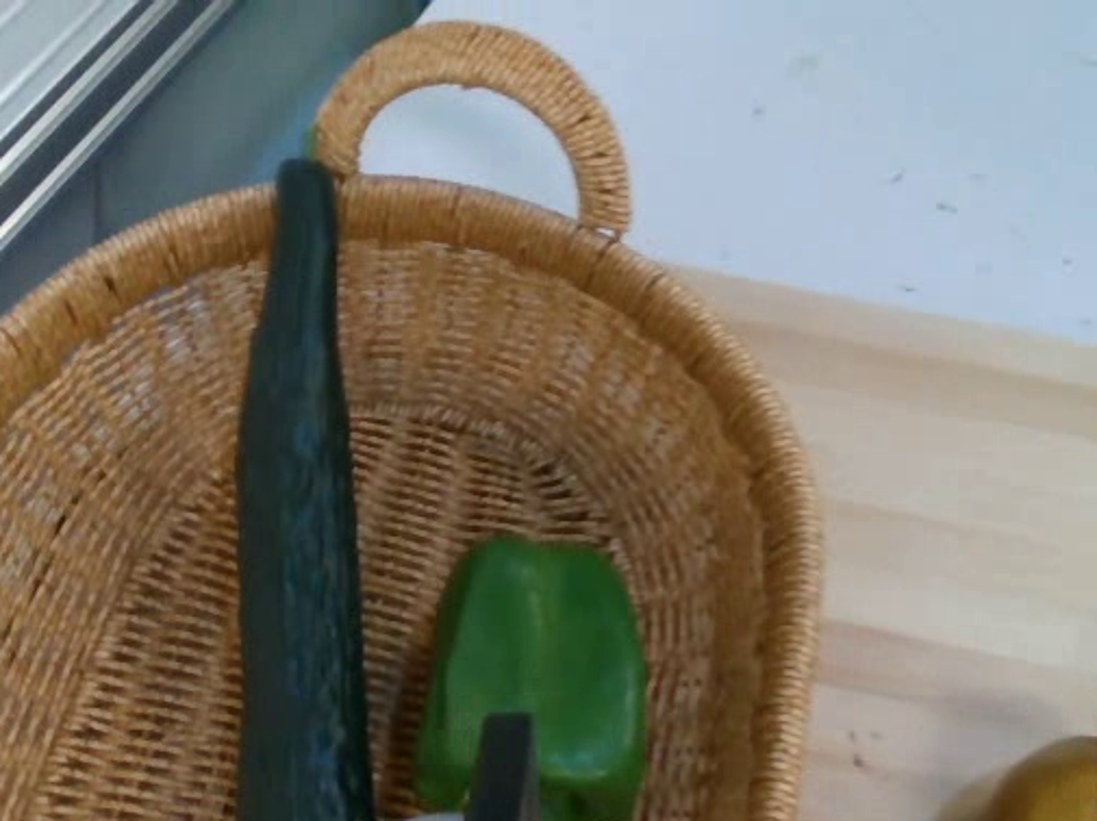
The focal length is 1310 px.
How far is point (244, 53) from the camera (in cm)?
79.2
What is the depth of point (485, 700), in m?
0.356
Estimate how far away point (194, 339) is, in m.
0.443
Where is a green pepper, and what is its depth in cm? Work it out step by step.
Location: (535, 624)
Opposite edges: (434, 669), (643, 700)
Span in pixels = √((643 - 434)² + (700 - 669)²) = 211 px
Actual span ≈ 5.8 cm
Depth = focal length · actual span / span in pixels = 1310 · 5.8 / 211 = 36.0 cm
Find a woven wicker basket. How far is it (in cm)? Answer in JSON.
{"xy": [544, 389], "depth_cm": 46.7}
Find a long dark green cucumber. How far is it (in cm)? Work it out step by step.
Location: (303, 759)
Opposite edges: (239, 519), (354, 520)
Span in pixels = √((354 - 239)² + (520 - 519)²) = 115 px
Actual span ≈ 3.3 cm
Depth = focal length · actual span / span in pixels = 1310 · 3.3 / 115 = 37.6 cm
